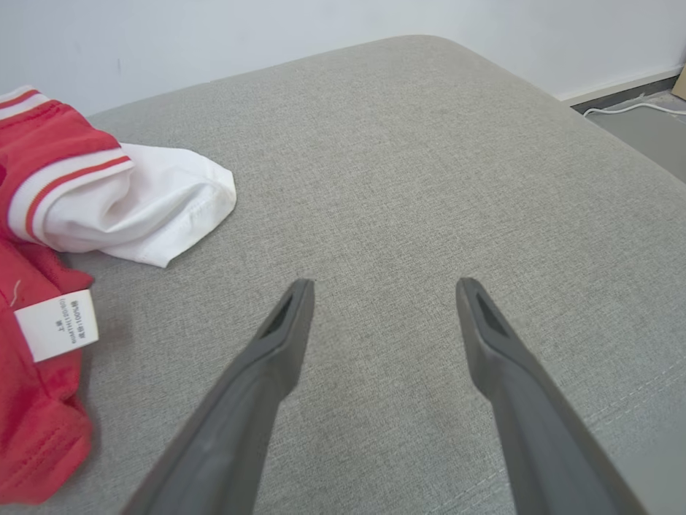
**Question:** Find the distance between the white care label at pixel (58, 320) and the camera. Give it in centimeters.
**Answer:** 15 centimeters

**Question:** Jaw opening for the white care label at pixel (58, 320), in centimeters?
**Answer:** 3 centimeters

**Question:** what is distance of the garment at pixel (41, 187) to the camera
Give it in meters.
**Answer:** 0.17 meters

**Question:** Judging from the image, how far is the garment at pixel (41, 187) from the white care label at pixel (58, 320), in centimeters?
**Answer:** 7 centimeters

